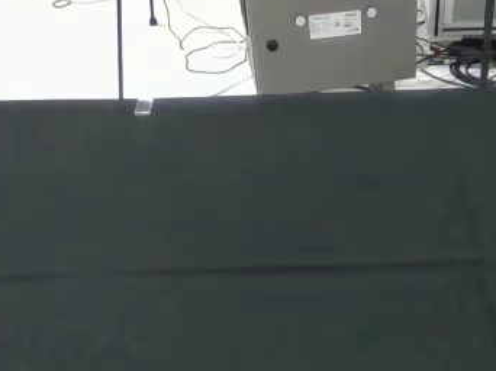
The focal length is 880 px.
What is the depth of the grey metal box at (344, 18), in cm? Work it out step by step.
Physical size: about 39.9 cm
Edges: (247, 26), (415, 13)
Size in the image = sqrt((415 - 247)^2 + (26 - 13)^2) = 169 px
Depth = focal length * physical size / size in the image = 880 * 39.9 / 169 = 207.8 cm
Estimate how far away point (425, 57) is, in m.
2.475
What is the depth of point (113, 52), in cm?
263.5
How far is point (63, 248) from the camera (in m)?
0.832
